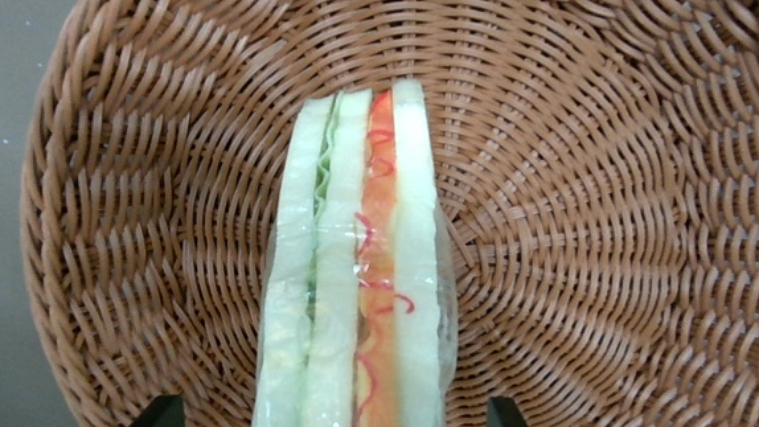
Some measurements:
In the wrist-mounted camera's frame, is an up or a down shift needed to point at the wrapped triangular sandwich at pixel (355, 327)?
up

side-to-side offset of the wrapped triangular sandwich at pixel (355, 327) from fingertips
right by 0.6 centimetres

